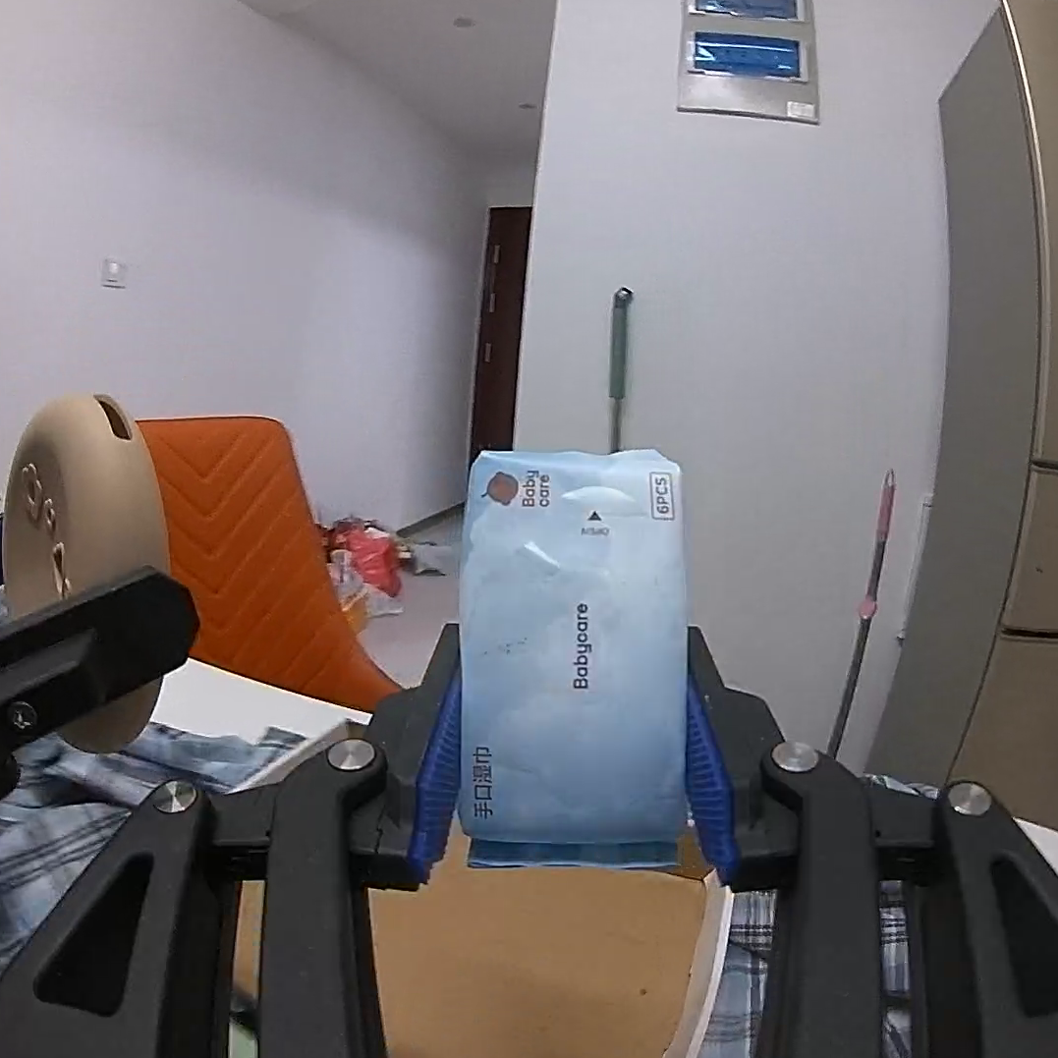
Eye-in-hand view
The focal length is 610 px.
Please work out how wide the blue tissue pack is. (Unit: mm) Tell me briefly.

39 mm, roughly.

